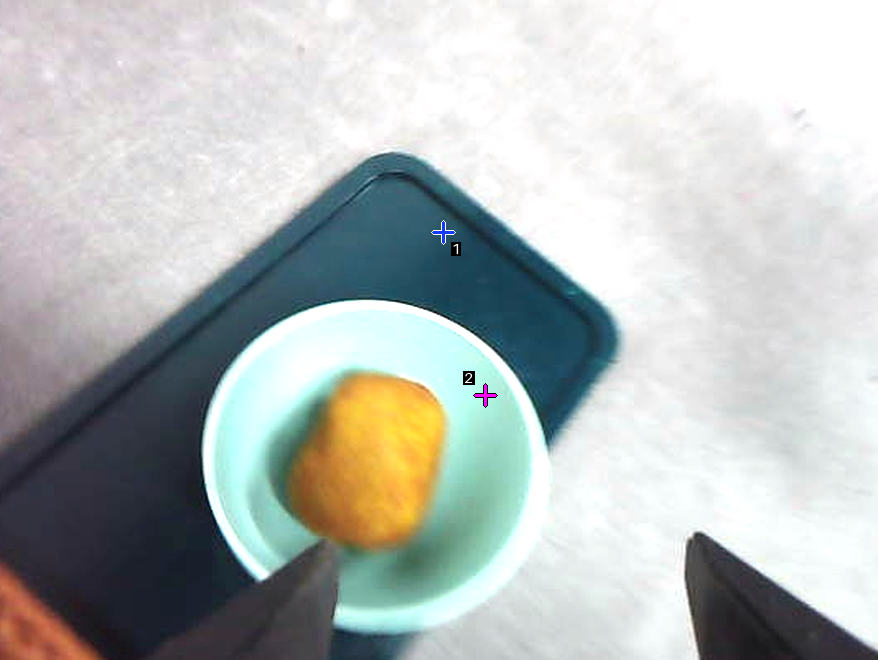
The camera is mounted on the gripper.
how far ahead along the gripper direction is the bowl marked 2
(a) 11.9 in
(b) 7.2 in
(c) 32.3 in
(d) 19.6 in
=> (b) 7.2 in
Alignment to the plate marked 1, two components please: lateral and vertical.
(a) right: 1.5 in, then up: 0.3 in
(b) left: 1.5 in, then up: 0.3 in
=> (b) left: 1.5 in, then up: 0.3 in
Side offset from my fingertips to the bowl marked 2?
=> Left: 0.5 in.
